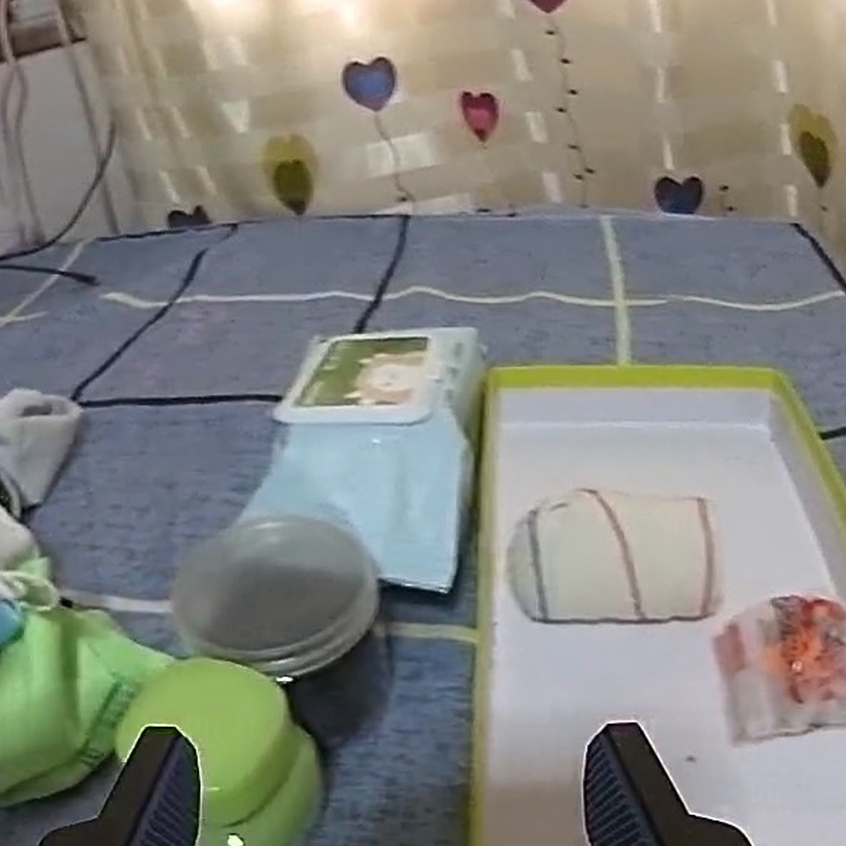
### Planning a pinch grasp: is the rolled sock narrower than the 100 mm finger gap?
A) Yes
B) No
A

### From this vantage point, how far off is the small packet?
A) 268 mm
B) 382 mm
A

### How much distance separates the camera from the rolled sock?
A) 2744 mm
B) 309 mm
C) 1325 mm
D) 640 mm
B

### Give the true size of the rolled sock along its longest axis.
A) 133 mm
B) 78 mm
B

